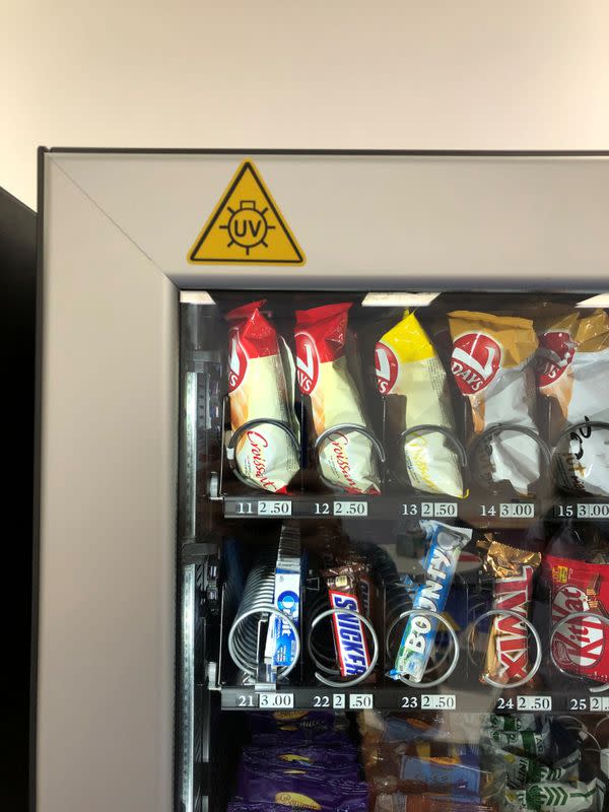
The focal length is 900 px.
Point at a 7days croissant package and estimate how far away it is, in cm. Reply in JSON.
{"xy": [499, 388], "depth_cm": 83.1}
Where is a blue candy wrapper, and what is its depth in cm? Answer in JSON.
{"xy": [429, 597], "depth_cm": 83.5}
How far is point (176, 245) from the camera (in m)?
0.743
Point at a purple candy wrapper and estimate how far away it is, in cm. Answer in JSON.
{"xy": [301, 755], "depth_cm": 87.6}
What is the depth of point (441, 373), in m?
0.841
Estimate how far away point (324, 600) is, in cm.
84.3
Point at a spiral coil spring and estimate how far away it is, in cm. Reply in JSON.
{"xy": [257, 609], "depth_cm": 80.1}
